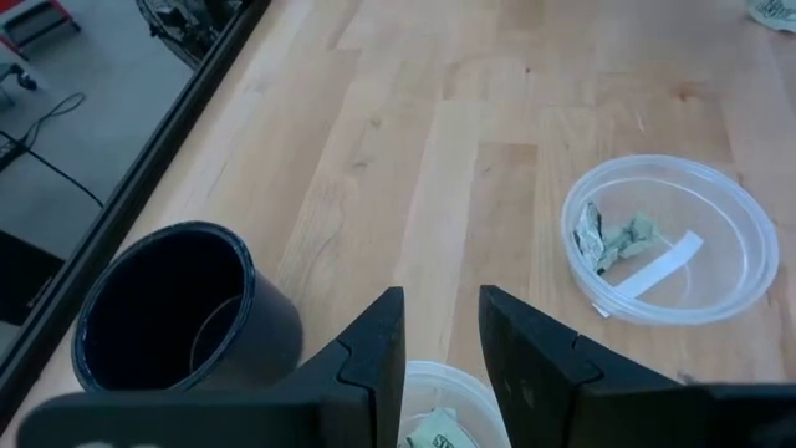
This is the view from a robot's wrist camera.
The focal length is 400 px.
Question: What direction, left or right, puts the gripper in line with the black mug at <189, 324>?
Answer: Aligning the TCP with the black mug at <189, 324> requires a shift to the left.

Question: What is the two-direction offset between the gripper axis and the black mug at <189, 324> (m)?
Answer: The in-plane displacement from the gripper axis to the black mug at <189, 324> amounts to 0.160 m left and 0.104 m down.

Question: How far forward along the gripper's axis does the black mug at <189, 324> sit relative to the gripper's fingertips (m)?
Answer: The approach-axis offset between the TCP and the black mug at <189, 324> is 0.146 m.

